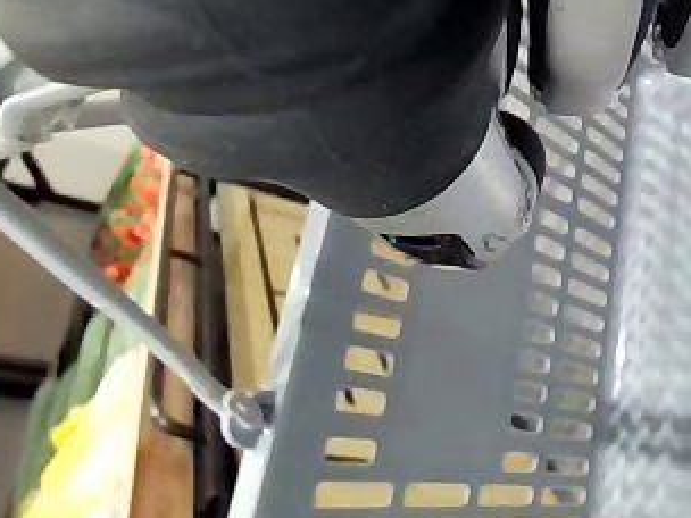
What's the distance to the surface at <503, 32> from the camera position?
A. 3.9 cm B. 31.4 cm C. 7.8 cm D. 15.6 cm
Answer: C
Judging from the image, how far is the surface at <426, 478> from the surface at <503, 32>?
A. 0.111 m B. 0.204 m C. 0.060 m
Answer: B
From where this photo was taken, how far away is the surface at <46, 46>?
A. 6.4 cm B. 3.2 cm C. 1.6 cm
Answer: A
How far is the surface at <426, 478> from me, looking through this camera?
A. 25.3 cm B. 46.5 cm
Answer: A
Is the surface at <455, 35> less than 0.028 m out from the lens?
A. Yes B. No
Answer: B
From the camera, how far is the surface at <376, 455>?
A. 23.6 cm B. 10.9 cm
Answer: A
